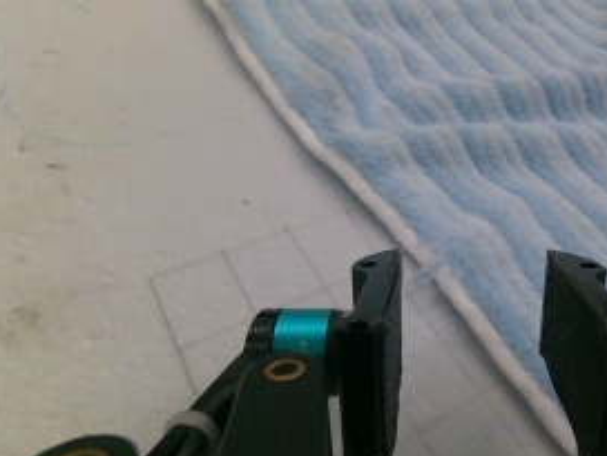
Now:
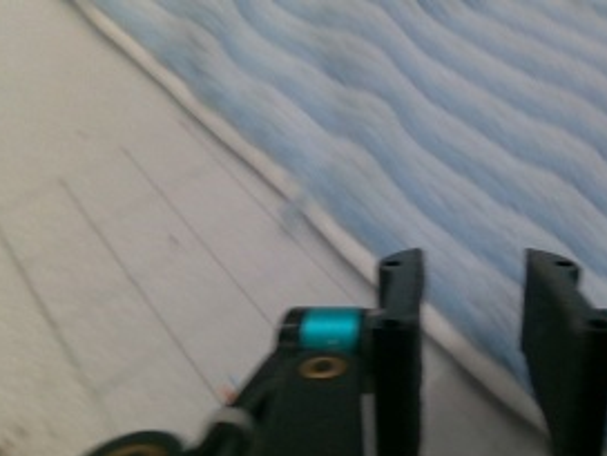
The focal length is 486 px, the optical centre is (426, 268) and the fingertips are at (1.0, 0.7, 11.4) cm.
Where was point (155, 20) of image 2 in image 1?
[294, 67]
